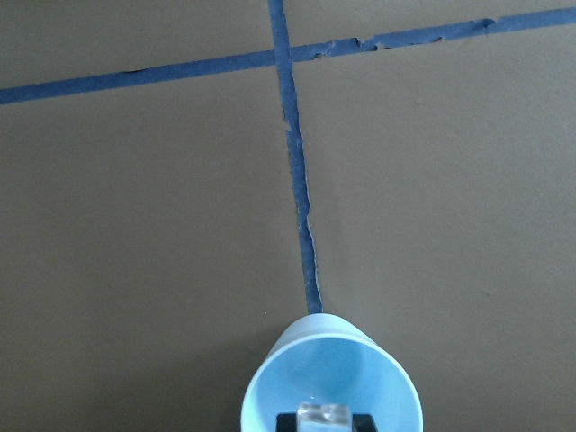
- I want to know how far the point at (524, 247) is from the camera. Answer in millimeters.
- approx. 255mm
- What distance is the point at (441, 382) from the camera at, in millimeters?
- approx. 257mm
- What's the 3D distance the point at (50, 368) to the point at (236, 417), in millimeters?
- approx. 122mm
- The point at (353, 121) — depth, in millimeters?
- approx. 258mm
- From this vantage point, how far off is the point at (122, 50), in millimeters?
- approx. 263mm
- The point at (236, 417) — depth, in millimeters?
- approx. 261mm
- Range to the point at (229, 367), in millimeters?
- approx. 261mm
